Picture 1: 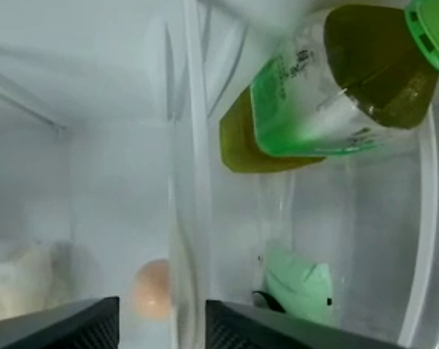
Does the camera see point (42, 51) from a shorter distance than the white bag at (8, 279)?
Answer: Yes.
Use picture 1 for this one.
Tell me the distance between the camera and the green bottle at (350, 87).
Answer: Around 122 mm.
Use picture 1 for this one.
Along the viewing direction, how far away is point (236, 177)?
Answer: Around 396 mm.
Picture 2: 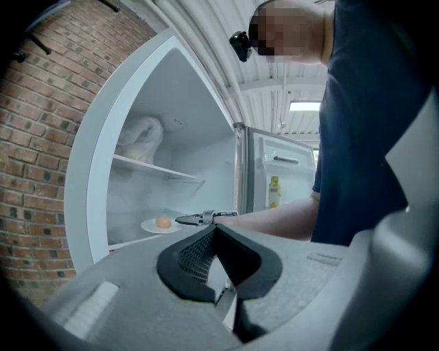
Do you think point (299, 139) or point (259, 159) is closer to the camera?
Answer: Point (259, 159).
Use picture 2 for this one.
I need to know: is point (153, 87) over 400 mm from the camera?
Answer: No.
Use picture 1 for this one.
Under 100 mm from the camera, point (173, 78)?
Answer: No.
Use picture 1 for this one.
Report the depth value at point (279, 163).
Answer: Around 285 mm.
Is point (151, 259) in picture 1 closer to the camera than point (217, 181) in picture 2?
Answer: Yes.
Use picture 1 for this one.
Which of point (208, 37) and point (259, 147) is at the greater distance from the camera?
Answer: Point (259, 147).
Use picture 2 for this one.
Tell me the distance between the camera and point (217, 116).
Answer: Around 352 mm.
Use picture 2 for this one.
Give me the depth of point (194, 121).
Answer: Around 373 mm.
